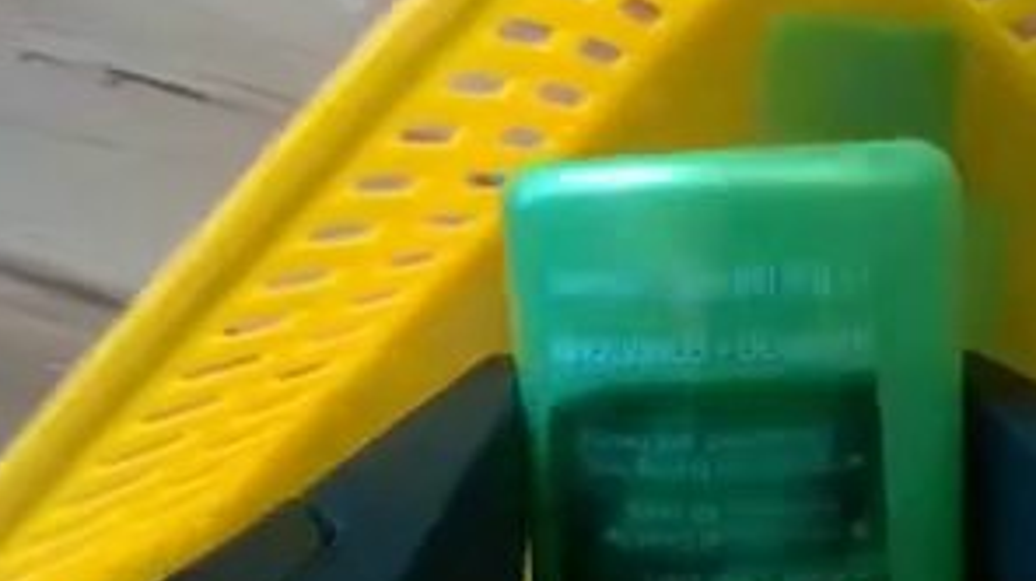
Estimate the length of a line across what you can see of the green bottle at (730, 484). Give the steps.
Real span: about 3.4 cm
Edge pixels: (533, 490), (960, 479)
Span in pixels = sqrt((960 - 533)^2 + (490 - 479)^2) = 427 px
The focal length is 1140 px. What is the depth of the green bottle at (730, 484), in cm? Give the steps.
Distance = focal length * real span / span in pixels = 1140 * 3.4 / 427 = 9.1 cm
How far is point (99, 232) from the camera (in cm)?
17.2
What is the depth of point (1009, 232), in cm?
14.2
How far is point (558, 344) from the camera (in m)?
0.090
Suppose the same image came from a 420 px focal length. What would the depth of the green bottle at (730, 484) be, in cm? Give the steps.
Distance = focal length * real span / span in pixels = 420 * 3.4 / 427 = 3.3 cm
